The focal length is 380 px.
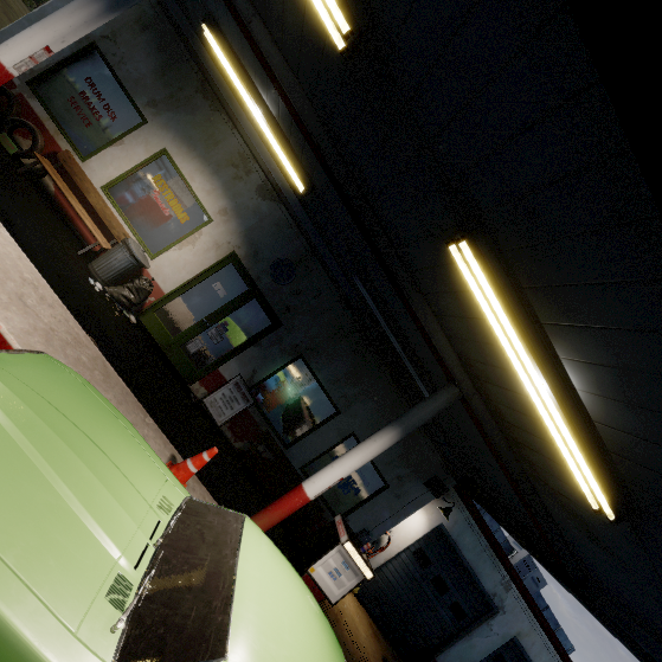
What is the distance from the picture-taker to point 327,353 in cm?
884

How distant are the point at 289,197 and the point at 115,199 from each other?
3.64 meters

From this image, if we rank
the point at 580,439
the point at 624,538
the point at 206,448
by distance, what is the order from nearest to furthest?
the point at 580,439 → the point at 624,538 → the point at 206,448

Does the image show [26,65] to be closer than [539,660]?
Yes

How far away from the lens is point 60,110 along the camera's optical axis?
7.71 meters

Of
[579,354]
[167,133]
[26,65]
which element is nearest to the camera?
[579,354]

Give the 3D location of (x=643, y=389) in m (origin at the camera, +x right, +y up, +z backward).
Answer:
(2.03, -0.38, -2.50)

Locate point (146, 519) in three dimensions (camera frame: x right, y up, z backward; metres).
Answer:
(-1.31, -1.34, -2.59)

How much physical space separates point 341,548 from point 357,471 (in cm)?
435

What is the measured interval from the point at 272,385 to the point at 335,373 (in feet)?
4.91

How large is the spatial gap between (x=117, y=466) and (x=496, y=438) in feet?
15.5

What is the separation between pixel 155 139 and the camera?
26.1ft

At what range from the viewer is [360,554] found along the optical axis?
4.95 m

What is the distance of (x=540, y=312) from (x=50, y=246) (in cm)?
734

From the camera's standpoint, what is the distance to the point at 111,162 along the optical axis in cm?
787

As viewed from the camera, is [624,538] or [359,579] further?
[359,579]

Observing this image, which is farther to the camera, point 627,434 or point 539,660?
point 539,660

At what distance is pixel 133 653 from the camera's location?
1.79 metres

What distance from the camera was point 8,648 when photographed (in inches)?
57.5

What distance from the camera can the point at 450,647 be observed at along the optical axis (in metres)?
11.0

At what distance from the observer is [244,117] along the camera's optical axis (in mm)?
8024

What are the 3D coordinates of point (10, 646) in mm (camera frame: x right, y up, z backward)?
(-1321, -1299, -1465)

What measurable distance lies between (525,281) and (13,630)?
11.7 feet
